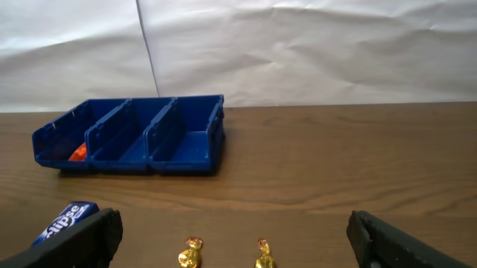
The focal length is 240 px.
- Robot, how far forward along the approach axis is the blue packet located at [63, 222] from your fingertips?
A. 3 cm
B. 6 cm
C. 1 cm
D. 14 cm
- D.
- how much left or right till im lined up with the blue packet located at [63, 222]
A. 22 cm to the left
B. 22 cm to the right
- A.
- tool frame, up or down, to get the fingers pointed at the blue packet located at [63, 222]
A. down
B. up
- A.
